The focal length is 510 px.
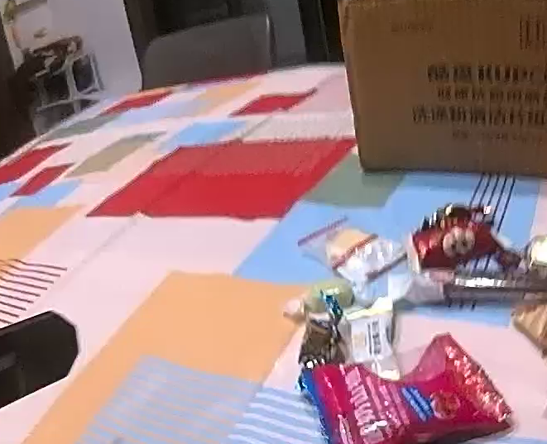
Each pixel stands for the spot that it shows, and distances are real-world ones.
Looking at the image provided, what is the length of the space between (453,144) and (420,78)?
2.41 inches

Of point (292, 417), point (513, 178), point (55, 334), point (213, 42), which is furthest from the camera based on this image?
point (213, 42)

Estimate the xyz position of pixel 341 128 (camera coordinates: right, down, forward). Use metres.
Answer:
(0.076, -0.110, 0.590)

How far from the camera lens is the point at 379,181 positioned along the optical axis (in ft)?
1.451

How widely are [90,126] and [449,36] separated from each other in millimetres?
810

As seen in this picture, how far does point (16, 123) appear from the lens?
7.247 feet

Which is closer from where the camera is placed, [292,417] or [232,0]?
[292,417]

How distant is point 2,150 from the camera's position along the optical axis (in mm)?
2168

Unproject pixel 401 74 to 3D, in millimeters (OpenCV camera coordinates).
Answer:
(96, -120, 386)

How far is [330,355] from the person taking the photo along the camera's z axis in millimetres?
260

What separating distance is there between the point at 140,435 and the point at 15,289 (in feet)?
0.908

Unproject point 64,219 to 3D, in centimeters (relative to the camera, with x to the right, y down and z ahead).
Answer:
(-25.0, -1.2, 57.4)

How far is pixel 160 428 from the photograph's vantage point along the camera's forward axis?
0.256 metres

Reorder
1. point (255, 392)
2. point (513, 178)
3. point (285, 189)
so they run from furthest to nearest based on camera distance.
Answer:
point (285, 189) → point (513, 178) → point (255, 392)

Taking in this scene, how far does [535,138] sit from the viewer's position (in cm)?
35.7

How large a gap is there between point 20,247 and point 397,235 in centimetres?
42.9

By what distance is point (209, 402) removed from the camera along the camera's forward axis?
263mm

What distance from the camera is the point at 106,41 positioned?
2173mm

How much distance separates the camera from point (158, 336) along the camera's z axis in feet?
1.089

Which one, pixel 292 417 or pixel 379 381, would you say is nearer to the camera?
pixel 379 381

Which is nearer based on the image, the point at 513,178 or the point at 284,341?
the point at 284,341

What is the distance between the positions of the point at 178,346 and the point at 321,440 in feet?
0.424

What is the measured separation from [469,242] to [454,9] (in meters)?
0.177
